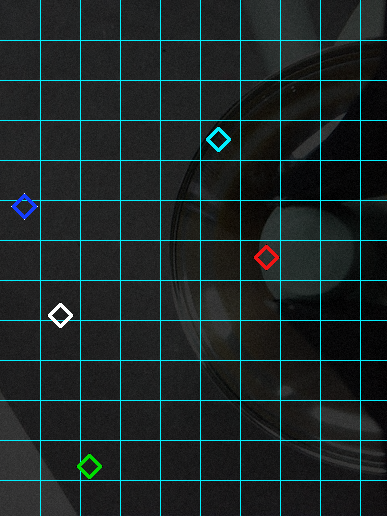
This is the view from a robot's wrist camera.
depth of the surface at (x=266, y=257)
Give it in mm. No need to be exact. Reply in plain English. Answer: The camera is separated from the surface at (x=266, y=257) by 112 millimetres.
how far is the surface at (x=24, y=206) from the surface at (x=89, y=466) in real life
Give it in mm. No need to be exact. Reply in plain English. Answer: The direct distance between the surface at (x=89, y=466) and the surface at (x=24, y=206) works out to 362 millimetres.
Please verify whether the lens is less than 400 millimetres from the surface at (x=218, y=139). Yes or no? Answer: yes
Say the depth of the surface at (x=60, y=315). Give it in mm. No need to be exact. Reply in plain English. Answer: Looking through the camera, the surface at (x=60, y=315) is about 487 millimetres away.
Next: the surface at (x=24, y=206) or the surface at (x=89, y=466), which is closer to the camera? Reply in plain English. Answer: Of the surface at (x=24, y=206) and the surface at (x=89, y=466), the lower depth value goes to the surface at (x=89, y=466).
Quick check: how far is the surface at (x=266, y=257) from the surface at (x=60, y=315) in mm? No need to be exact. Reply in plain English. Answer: The distance of the surface at (x=266, y=257) from the surface at (x=60, y=315) is about 432 millimetres.
